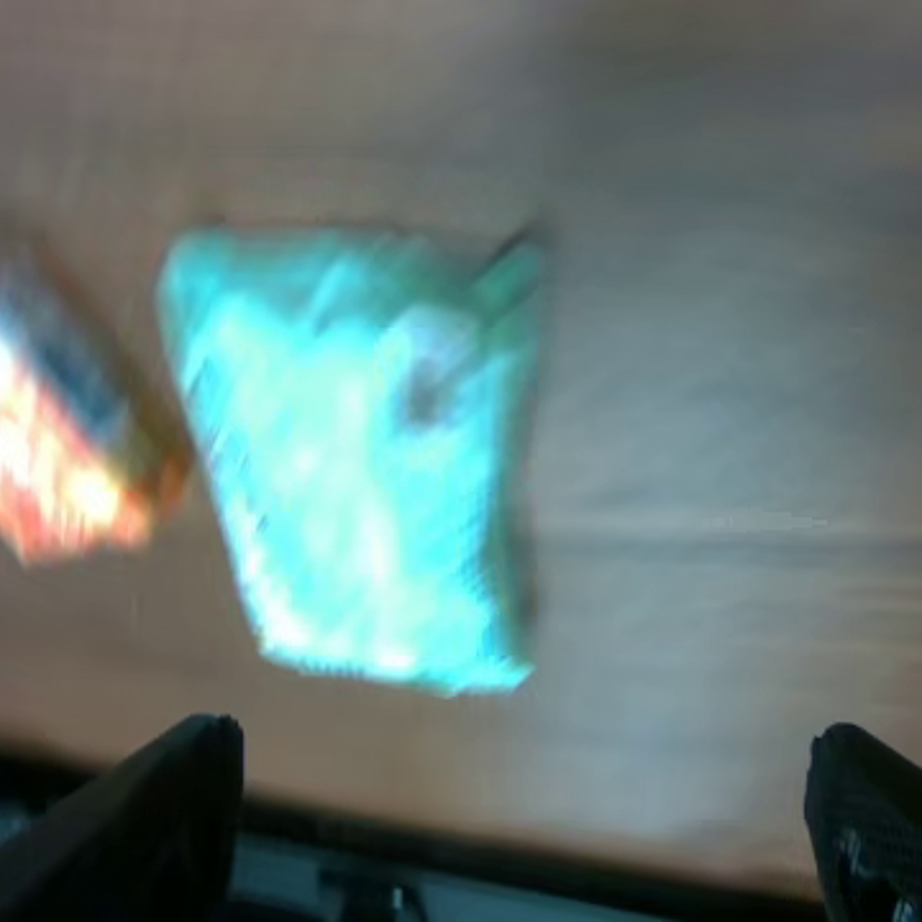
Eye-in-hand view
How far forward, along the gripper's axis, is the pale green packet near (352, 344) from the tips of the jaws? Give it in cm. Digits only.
12.2
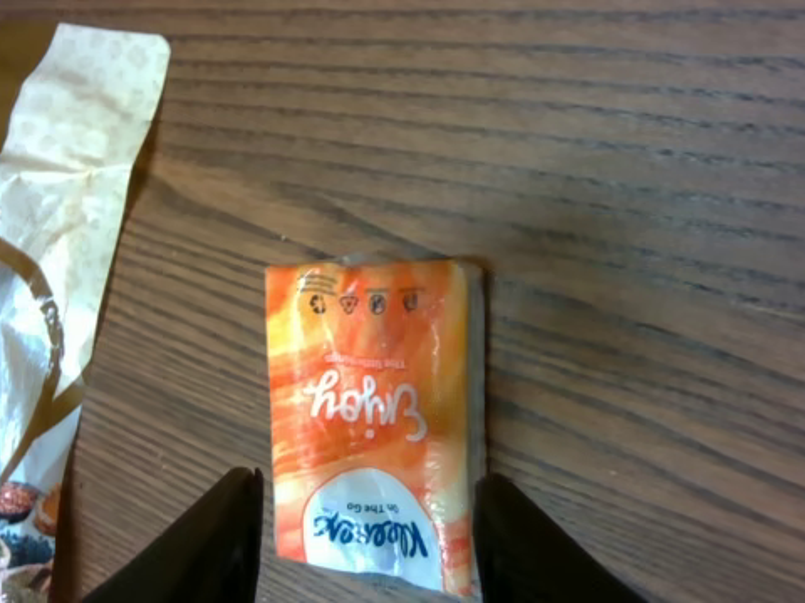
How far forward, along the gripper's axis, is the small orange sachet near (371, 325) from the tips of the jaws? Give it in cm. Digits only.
3.6
